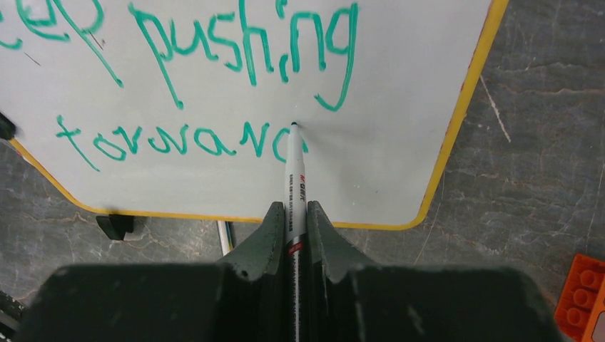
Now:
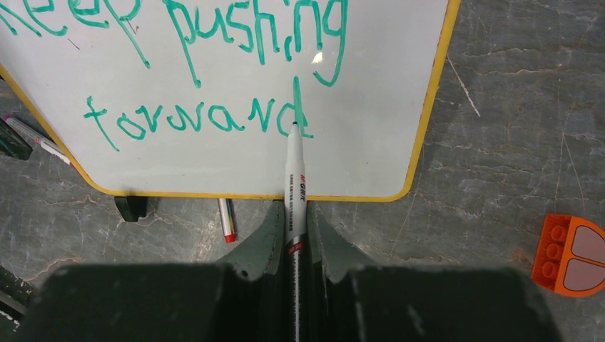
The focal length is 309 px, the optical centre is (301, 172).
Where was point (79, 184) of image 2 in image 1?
[64, 196]
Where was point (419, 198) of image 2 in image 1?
[434, 230]
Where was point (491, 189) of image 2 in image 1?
[517, 224]
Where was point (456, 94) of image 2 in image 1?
[486, 115]
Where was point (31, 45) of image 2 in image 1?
out of view
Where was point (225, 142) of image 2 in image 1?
[215, 166]
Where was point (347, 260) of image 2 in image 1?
on the gripper
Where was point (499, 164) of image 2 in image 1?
[529, 196]
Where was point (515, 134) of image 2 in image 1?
[550, 161]
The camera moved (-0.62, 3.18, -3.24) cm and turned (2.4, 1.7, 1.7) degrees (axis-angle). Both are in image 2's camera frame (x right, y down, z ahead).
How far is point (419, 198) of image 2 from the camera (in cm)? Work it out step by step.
Match in image 1: (434, 230)
Lens distortion: small
Corrected for the turn = (434, 230) rotated by (-2.4, -1.7, -1.7) degrees = (426, 239)
Parallax in y = 239 - 198 = 41 px
Pixels from centre = 239 - 172 = 67 px
Depth = (focal length * move down - pixels from centre * move ahead) / parallax = (309 * 3.18 - 67 * (-3.24)) / 41 = (982.62 - (-217.08)) / 41 = 1199.7 / 41 = 29.3 cm
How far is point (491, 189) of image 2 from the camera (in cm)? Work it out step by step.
Match in image 1: (517, 224)
Lens distortion: small
Corrected for the turn = (517, 224) rotated by (-2.4, -1.7, -1.7) degrees = (507, 230)
Parallax in y = 230 - 189 = 41 px
Pixels from centre = 230 - 172 = 58 px
Depth = (focal length * move down - pixels from centre * move ahead) / parallax = (309 * 3.18 - 58 * (-3.24)) / 41 = (982.62 - (-187.92)) / 41 = 1170.54 / 41 = 28.5 cm
